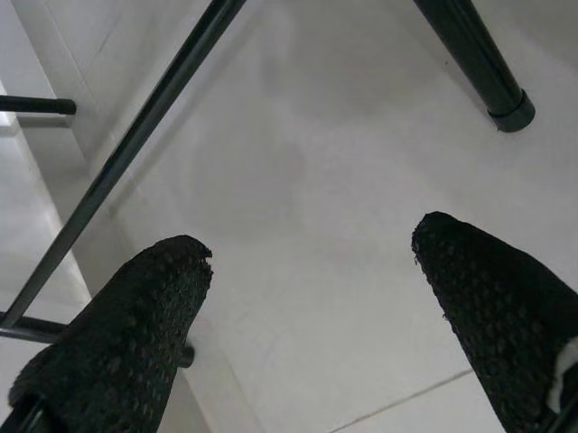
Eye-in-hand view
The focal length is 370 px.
From where this photo was taken, how far away is point <498, 350>? Give it in meters. Leave out the unit. 0.067
Is it point <484, 378> or point <121, 213> that's closer to the camera? point <484, 378>
If I'm looking through this camera, how far away is point <237, 385>? Give it in meters. Leave out the unit. 0.540
